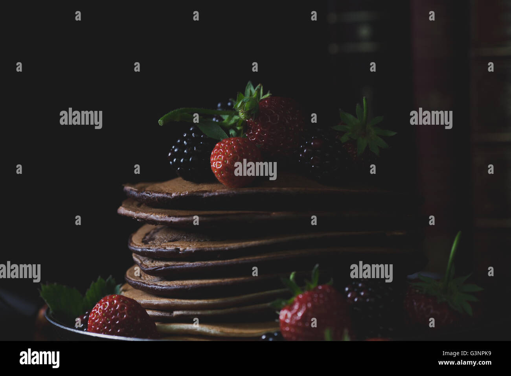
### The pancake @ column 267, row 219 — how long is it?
12.2 centimeters

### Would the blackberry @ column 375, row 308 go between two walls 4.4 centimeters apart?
Yep

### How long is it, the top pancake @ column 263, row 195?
12.0 centimeters

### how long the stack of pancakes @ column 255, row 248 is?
12.1 centimeters

